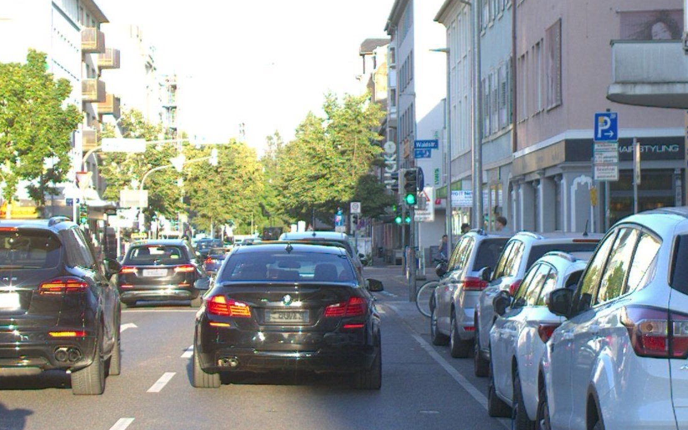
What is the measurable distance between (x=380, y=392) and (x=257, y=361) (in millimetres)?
1431

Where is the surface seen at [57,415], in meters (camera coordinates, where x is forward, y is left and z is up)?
(18.37, 2.47, -1.71)

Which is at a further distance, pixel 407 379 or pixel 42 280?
pixel 407 379

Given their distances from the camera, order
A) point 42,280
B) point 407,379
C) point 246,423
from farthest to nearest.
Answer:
point 407,379, point 42,280, point 246,423

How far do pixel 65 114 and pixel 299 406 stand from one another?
167 ft

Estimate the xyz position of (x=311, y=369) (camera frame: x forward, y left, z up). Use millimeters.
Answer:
(20373, 310, -1455)

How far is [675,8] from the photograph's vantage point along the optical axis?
51.4 metres

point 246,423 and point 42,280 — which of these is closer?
point 246,423

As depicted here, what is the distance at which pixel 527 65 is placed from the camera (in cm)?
6696

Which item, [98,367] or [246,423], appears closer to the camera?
[246,423]

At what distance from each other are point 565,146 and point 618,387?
46.4 metres

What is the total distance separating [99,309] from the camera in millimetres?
19728

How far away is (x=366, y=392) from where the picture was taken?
21.2 meters

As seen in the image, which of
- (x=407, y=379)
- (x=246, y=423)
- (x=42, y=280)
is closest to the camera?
(x=246, y=423)

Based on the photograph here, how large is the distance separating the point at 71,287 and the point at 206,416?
7.69 feet

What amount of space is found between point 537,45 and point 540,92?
159cm

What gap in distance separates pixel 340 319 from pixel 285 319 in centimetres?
55

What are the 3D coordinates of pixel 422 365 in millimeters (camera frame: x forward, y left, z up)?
(26095, -954, -1821)

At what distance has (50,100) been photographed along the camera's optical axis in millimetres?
69727

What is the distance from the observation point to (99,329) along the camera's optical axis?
773 inches

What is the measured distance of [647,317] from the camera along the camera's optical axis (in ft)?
30.5

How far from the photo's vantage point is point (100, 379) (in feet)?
65.9

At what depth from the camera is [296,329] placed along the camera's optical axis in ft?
66.9
